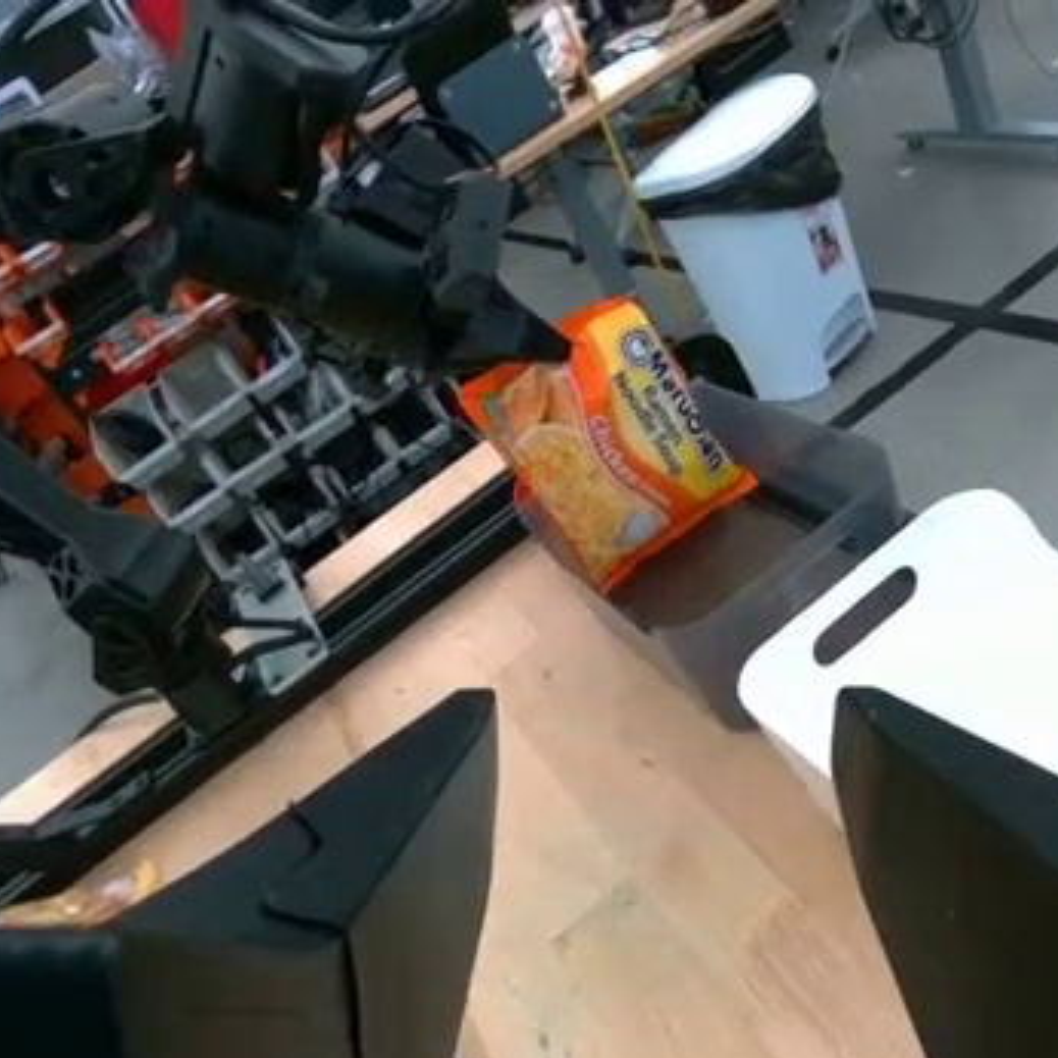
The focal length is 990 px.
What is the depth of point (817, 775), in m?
0.348
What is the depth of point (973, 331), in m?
2.208
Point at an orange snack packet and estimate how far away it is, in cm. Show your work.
Position in the image: (594, 426)
Opposite edges: (556, 365), (674, 536)
Size in the image = sqrt((674 - 556)**2 + (536 - 365)**2) = 208 px
True size ~ 12.3 cm
Depth = focal length * true size / size in the image = 990 * 12.3 / 208 = 58.5 cm
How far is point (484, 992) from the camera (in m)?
0.439
